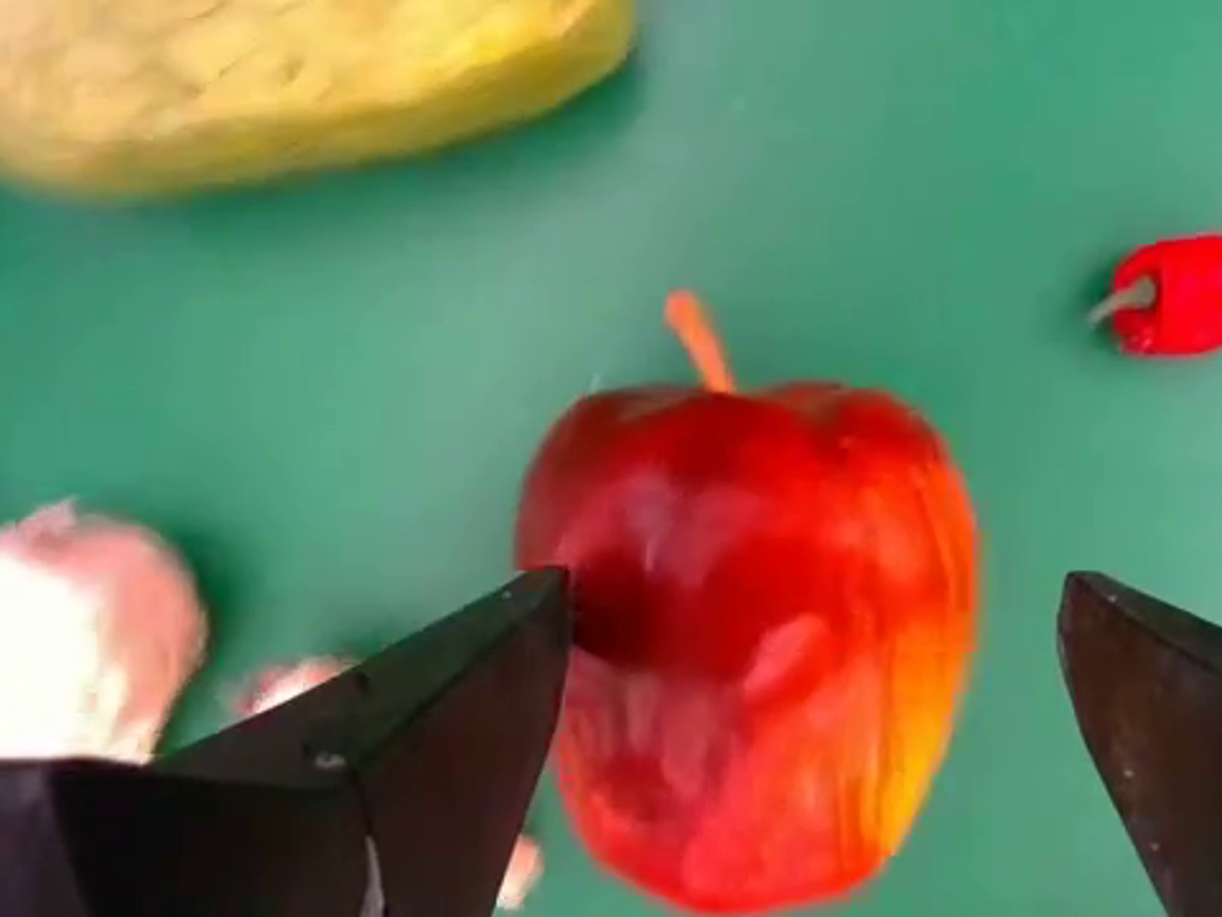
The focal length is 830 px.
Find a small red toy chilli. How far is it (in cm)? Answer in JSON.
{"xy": [1207, 289], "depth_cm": 16.6}
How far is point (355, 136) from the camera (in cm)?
14.4
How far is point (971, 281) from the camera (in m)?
0.181
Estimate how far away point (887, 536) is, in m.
0.120
